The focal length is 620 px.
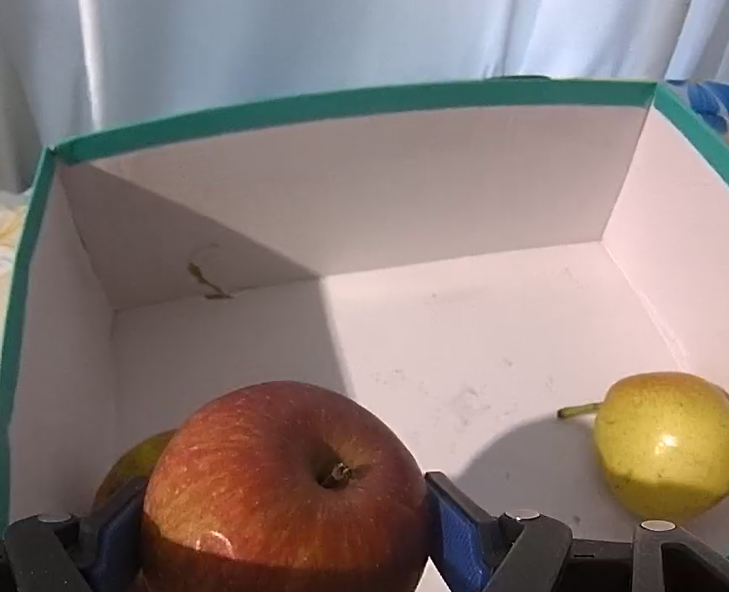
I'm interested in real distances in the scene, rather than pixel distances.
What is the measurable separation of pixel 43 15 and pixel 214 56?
4.59 inches

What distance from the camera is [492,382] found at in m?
0.284

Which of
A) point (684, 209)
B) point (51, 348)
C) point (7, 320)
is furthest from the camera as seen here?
point (684, 209)

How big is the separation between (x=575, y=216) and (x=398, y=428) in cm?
15.6

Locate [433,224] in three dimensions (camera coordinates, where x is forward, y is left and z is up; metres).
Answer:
(0.309, -0.035, 0.035)

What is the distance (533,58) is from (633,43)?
97mm

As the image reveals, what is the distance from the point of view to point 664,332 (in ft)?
1.001

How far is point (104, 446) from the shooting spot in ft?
0.776

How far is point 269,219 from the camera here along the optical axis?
283 millimetres

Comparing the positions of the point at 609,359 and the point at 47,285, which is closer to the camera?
the point at 47,285

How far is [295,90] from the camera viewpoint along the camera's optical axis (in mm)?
437

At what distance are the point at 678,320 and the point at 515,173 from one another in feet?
0.369

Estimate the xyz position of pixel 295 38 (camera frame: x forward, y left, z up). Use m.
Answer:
(0.404, 0.043, 0.178)

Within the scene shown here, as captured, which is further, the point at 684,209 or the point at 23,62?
the point at 23,62

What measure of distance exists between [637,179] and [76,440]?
0.955ft

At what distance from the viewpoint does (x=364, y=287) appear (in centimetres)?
31.6

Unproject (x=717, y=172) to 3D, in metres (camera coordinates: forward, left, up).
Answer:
(0.246, -0.160, 0.057)

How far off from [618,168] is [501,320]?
0.104 meters

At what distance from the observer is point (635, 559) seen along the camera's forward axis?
84 millimetres

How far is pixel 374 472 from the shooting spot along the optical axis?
0.384 ft

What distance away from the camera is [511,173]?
11.64 inches

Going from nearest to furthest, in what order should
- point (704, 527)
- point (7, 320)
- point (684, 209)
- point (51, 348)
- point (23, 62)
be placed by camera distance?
point (7, 320)
point (51, 348)
point (704, 527)
point (684, 209)
point (23, 62)

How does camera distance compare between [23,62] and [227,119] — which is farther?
[23,62]
